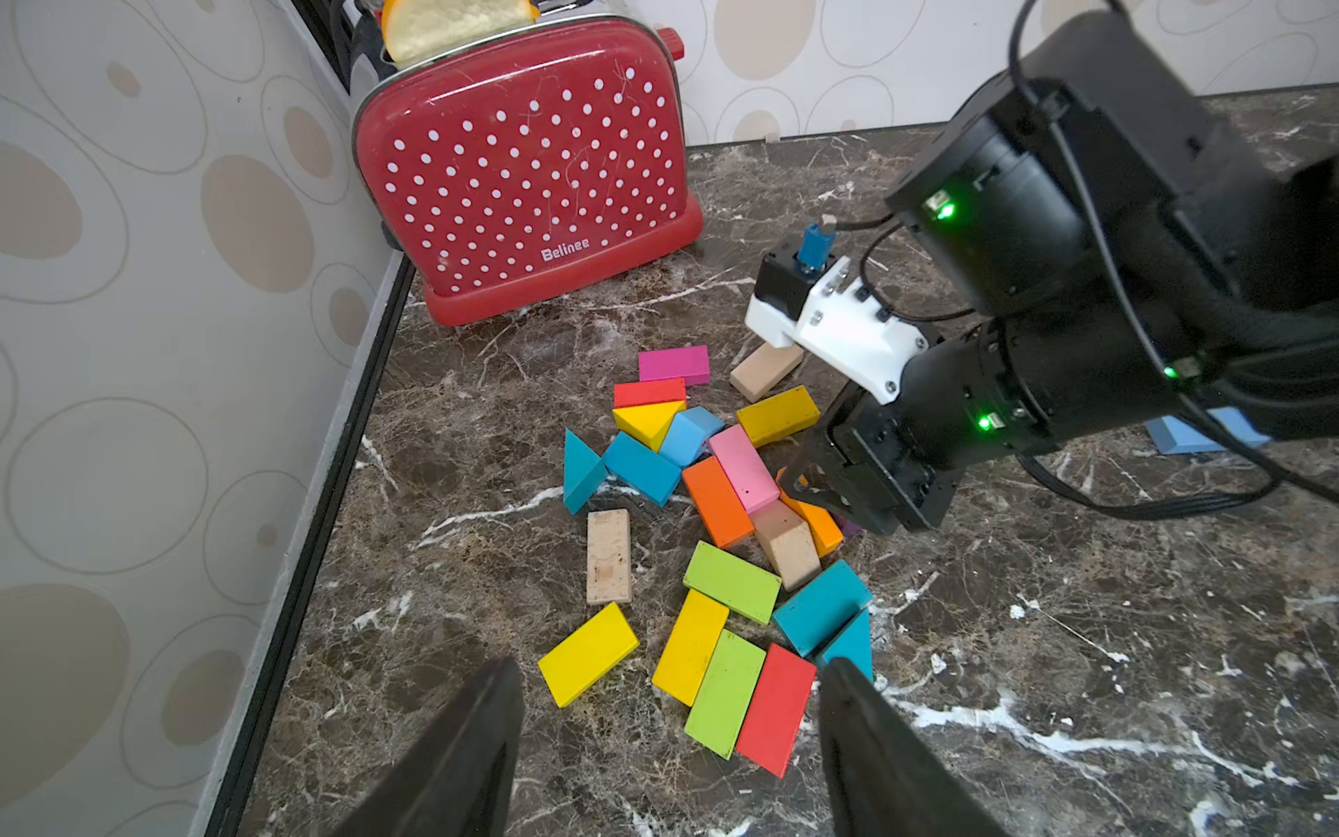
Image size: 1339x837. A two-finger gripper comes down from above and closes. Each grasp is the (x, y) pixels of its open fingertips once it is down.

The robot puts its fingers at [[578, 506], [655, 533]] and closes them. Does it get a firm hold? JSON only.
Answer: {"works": false, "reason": "off_balance"}

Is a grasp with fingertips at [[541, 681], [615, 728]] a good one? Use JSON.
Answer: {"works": false, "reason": "slips"}

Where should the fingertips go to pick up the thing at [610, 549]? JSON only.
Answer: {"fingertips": [[575, 596], [652, 620]]}

